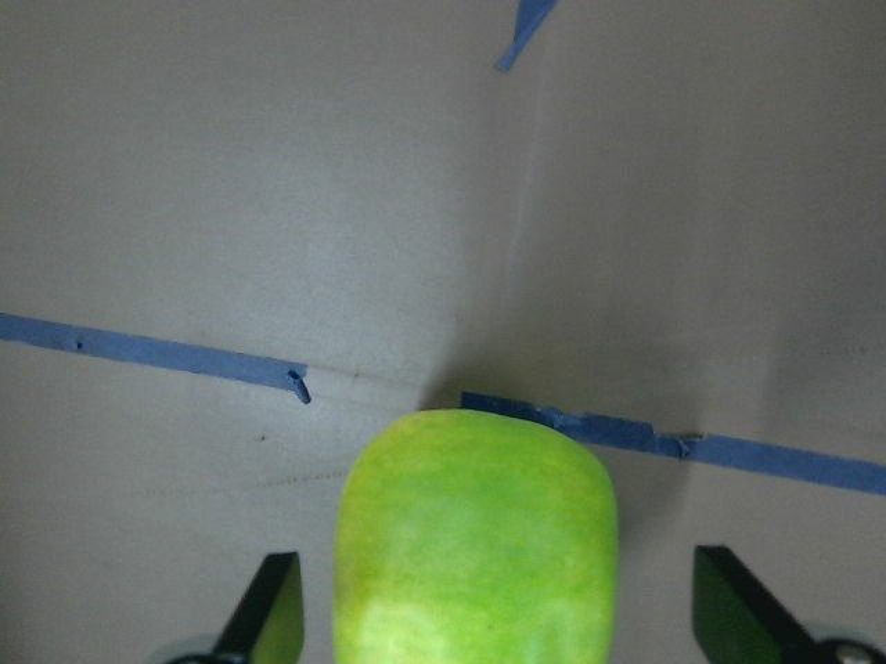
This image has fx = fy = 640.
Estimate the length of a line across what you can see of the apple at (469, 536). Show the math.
Actual size ≈ 6.8 cm
Edge pixels: (337, 536), (616, 536)
Size in pixels = 616 − 337 = 279 px
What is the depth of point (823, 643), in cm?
10.5
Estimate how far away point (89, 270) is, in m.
0.211
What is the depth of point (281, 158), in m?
0.190
